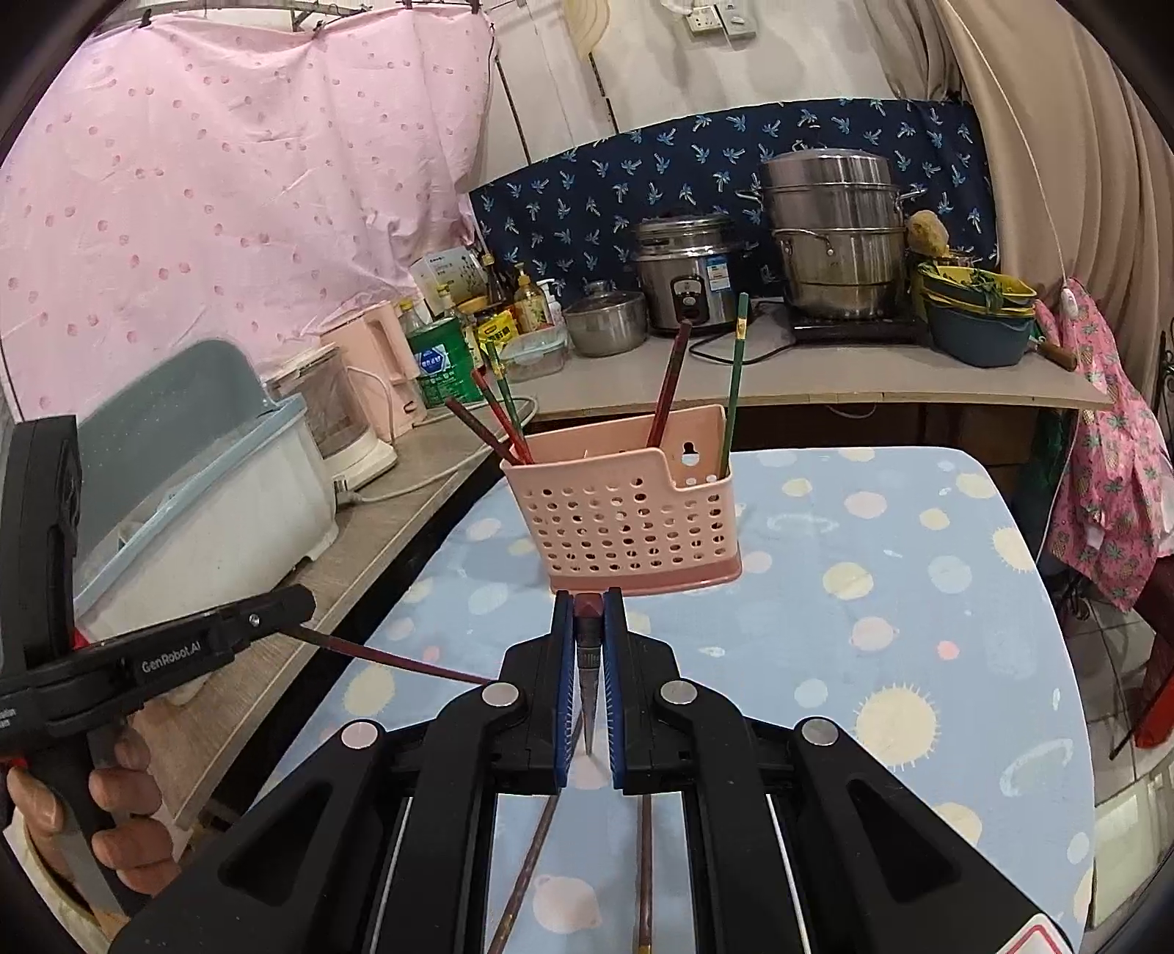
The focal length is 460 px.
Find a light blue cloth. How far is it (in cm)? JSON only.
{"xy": [890, 607], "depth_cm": 30.5}
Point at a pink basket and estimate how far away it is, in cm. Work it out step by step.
Location: (617, 511)
Edge pixels: (527, 523), (732, 491)
Size in the image = √((732 - 527)² + (523 - 491)²) = 207 px
Real size ≈ 17.7 cm
Depth = focal length × real size / size in the image = 460 × 17.7 / 207 = 39.3 cm
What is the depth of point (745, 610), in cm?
35.9
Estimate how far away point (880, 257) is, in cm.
60.1
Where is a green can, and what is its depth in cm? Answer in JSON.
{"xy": [438, 346], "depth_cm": 80.7}
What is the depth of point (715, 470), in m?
0.394
